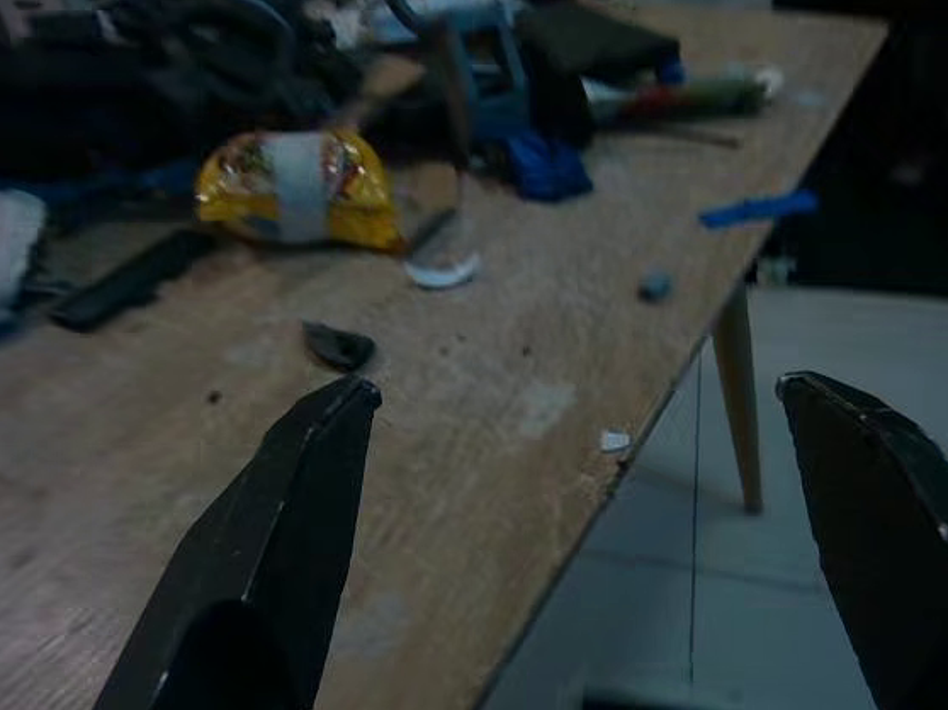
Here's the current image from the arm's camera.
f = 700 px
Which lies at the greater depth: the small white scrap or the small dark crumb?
the small white scrap
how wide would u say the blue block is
48 millimetres
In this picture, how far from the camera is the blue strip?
400 millimetres
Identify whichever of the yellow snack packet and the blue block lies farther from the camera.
the blue block
